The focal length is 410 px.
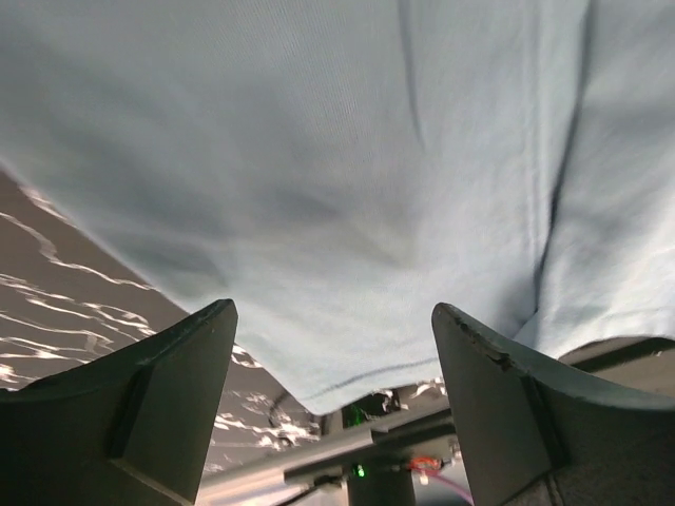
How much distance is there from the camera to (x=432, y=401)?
0.987 feet

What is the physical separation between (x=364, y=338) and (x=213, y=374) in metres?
0.108

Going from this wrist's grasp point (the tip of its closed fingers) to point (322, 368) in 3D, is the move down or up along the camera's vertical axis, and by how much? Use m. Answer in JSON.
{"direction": "down", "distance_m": 0.047}

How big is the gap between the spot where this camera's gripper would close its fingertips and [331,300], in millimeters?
40

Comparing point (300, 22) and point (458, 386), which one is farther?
point (458, 386)

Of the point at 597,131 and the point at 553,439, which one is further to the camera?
the point at 597,131

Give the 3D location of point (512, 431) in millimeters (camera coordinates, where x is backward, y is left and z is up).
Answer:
(-83, -35, -35)

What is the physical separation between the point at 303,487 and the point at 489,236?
40.1cm

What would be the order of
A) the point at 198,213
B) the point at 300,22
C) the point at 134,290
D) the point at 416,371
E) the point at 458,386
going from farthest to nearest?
1. the point at 416,371
2. the point at 134,290
3. the point at 198,213
4. the point at 458,386
5. the point at 300,22

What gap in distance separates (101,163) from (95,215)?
2.4 cm

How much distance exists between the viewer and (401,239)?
6.32 inches

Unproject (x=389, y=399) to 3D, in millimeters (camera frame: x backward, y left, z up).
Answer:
(-290, -36, -101)

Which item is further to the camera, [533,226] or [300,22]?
[533,226]

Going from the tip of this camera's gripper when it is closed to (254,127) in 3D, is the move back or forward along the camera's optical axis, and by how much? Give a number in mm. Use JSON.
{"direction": "back", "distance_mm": 31}

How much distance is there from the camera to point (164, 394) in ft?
0.295

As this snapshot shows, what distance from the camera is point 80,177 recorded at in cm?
12.7

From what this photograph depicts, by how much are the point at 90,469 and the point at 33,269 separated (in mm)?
126

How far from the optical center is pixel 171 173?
0.422 feet

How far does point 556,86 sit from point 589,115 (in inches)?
0.67

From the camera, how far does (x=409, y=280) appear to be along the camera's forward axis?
0.182 meters

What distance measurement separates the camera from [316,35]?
0.100 meters

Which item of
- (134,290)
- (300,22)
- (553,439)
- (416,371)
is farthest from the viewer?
(416,371)

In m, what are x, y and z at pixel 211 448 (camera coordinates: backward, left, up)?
(-0.351, 0.110, -0.165)

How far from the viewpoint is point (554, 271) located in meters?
0.179

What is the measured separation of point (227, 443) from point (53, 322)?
0.675ft

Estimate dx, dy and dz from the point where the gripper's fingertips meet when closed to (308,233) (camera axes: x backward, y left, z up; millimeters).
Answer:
(-5, 9, 28)

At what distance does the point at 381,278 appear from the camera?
7.04 inches
